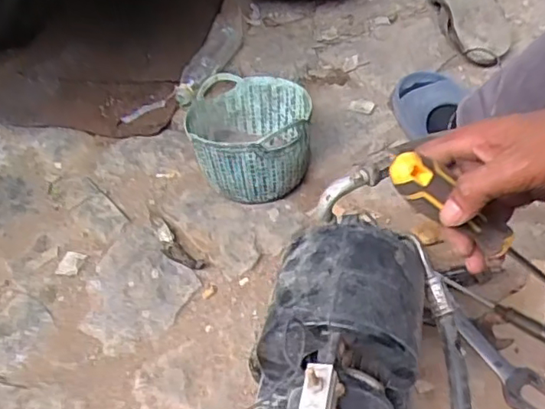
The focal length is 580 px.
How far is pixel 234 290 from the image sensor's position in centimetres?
80.0

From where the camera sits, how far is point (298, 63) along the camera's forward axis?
3.593 feet

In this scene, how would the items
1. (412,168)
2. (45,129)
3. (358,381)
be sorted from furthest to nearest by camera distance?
(45,129)
(358,381)
(412,168)

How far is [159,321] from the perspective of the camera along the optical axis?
2.535 ft

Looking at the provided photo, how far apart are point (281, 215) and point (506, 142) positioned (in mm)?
531

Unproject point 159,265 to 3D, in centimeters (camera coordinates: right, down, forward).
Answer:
(-15.8, 8.5, 81.7)

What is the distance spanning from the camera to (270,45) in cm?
115.3

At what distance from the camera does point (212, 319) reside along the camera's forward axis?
2.548ft

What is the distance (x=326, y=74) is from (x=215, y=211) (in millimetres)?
383

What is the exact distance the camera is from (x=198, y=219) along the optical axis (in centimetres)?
86.9

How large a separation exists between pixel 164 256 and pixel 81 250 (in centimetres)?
13.3

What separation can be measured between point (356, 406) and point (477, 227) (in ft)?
0.50

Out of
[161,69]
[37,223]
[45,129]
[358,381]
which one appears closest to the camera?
[358,381]

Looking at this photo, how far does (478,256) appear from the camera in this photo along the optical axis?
1.351 ft

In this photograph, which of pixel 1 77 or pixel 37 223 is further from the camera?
pixel 1 77

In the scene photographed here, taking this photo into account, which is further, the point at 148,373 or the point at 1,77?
the point at 1,77

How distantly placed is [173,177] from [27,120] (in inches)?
12.06

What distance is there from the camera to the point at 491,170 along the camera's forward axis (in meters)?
0.35

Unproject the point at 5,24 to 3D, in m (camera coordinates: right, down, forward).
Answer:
(-0.556, -0.375, 1.225)

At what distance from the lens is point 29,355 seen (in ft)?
2.47

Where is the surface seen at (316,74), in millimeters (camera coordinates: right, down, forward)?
(83, -245, 1093)

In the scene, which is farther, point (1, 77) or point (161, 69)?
point (161, 69)

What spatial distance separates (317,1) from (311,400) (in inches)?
38.99
